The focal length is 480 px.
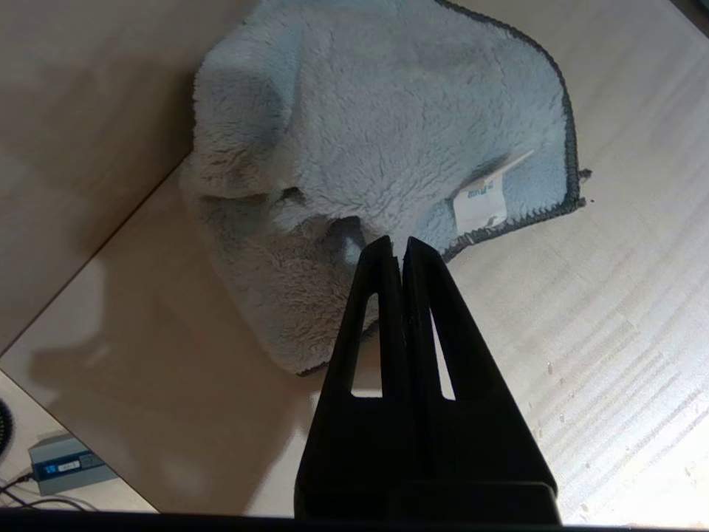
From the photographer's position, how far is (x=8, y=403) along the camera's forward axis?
83.3 centimetres

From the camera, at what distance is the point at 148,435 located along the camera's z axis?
201 mm

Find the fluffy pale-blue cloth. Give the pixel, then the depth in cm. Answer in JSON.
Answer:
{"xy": [369, 147], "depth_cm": 14.1}

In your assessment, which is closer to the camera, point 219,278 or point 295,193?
point 295,193

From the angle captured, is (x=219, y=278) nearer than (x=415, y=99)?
No

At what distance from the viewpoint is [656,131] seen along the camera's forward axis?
0.20 metres

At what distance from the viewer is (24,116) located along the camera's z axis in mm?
108

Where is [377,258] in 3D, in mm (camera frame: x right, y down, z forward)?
(6, -2, 125)

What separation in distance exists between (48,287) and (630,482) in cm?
25.7

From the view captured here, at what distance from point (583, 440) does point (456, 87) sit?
0.16m

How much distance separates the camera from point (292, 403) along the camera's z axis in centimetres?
20.3

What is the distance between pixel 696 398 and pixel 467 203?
14.0 cm

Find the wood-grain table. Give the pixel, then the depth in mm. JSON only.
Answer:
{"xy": [656, 310], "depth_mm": 207}

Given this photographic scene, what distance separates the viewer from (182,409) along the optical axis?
0.20 meters

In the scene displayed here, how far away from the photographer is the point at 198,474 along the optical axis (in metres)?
0.20

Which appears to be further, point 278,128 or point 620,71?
point 620,71

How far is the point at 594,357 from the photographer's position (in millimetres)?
206

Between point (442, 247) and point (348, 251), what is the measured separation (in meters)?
0.04

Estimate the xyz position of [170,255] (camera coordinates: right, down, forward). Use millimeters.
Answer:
(-76, -4, 199)
